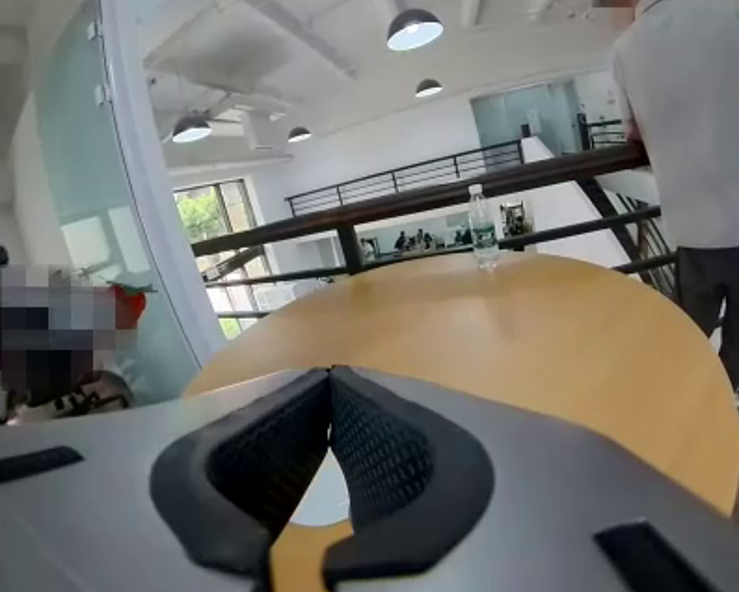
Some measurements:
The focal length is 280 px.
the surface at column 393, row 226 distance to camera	5.70 m.
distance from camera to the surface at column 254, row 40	2.70 m.
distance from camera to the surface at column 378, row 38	3.75 m.
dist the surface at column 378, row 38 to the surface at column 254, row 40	2.40 m.
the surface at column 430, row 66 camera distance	4.53 m.
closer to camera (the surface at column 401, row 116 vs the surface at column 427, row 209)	The surface at column 427, row 209.
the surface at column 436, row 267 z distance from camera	0.85 m.
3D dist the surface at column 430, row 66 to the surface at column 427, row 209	5.81 m.
